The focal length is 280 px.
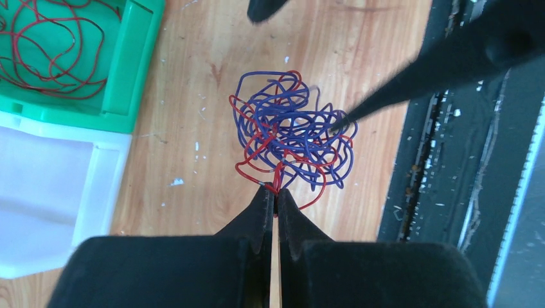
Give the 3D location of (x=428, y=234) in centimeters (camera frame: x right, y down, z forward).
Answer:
(17.7, 9.1, 32.1)

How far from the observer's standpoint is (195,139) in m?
0.280

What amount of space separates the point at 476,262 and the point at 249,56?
1.159ft

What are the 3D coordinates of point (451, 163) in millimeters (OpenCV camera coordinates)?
(197, 7, 311)

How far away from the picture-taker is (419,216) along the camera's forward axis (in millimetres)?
318

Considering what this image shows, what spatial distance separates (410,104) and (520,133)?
13.0 cm

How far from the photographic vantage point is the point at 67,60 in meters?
0.255

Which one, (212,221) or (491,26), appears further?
(212,221)

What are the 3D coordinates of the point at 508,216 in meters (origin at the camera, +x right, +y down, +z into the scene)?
(0.273, 0.071, 0.324)

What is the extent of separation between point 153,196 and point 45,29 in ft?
0.592

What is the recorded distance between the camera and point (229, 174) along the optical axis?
11.36 inches

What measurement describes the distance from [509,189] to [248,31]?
1.127 ft

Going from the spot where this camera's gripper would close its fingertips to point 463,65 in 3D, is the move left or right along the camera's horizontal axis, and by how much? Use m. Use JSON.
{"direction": "right", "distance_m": 0.054}

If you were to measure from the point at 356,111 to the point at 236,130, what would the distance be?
182mm

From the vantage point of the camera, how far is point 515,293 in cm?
34.1

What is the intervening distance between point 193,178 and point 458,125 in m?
0.294

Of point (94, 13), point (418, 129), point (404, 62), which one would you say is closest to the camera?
point (94, 13)

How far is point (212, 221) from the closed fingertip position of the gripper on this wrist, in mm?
167

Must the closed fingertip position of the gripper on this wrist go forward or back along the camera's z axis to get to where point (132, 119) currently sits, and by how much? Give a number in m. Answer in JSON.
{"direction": "forward", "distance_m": 0.092}

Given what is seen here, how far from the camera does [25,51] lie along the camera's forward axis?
250mm

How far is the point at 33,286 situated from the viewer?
0.934 ft

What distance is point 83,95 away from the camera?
260 millimetres

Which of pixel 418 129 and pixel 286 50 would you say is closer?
pixel 286 50

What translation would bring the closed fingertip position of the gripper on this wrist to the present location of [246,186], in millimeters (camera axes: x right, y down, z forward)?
(-32, 13, 143)

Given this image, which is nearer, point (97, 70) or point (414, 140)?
point (97, 70)

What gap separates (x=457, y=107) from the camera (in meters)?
0.304

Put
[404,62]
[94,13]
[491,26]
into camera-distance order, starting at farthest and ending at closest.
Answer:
1. [404,62]
2. [94,13]
3. [491,26]
